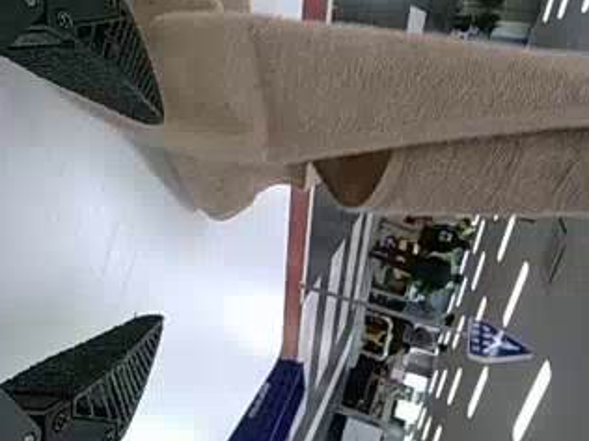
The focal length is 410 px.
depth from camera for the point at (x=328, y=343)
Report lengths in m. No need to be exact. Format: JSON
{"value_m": 5.9}
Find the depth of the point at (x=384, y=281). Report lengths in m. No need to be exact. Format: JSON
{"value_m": 8.3}
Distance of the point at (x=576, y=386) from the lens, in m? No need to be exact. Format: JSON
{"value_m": 3.6}
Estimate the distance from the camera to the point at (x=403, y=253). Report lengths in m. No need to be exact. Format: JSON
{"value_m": 7.1}
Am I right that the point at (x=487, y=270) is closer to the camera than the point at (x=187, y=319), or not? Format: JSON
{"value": false}
